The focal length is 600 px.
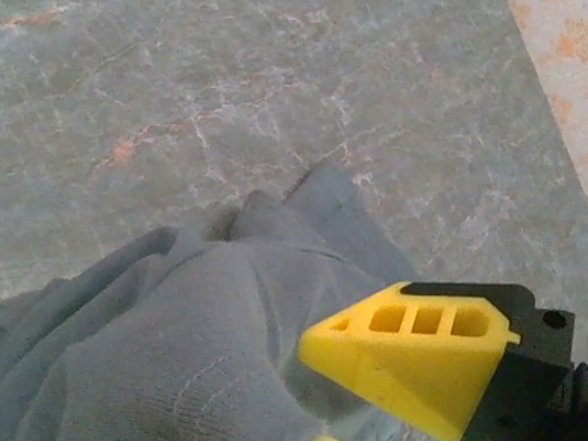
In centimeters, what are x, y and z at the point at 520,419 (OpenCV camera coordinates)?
(6.5, 5.8, 17.7)

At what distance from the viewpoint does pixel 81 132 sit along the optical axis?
0.36 m

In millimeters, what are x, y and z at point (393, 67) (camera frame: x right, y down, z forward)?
(93, -144, 575)

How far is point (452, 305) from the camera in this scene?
0.582 feet

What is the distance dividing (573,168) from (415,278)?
34.3 centimetres

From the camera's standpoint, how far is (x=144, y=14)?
419 mm

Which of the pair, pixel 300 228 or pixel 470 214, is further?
pixel 470 214

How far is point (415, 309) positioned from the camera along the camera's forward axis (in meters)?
0.18

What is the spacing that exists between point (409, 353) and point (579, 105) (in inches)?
27.61

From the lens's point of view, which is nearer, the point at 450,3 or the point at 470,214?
the point at 470,214

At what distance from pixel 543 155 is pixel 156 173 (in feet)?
1.57

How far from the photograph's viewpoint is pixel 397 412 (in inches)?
7.71

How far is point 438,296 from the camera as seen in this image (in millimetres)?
182

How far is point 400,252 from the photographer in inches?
19.09

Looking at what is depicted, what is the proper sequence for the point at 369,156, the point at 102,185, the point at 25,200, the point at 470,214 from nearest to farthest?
the point at 25,200
the point at 102,185
the point at 369,156
the point at 470,214

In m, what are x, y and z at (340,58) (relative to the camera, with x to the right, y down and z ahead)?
(0.040, -0.142, 0.532)

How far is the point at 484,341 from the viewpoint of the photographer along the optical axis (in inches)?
6.50

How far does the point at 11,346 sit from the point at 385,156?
34.7 centimetres

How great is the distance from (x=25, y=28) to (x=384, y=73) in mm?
323

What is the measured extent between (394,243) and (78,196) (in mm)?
259

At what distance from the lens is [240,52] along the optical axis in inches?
18.22

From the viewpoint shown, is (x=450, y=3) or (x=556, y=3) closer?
(x=450, y=3)

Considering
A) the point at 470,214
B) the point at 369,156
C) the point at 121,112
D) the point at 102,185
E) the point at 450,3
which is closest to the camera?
the point at 102,185
